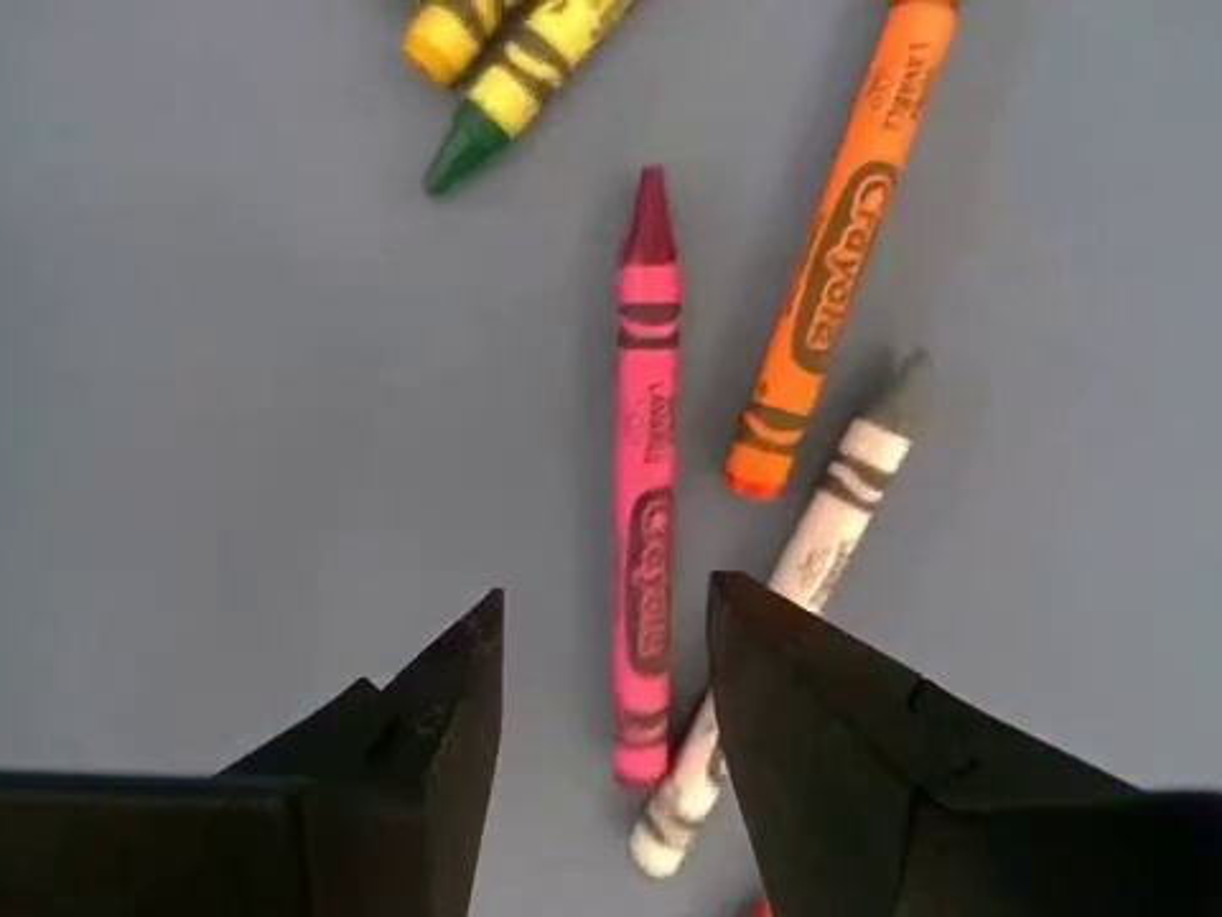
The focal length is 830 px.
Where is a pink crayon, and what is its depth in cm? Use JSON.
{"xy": [650, 271], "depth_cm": 11.2}
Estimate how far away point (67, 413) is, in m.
0.124
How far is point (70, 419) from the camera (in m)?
0.124
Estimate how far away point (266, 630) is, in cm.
13.1
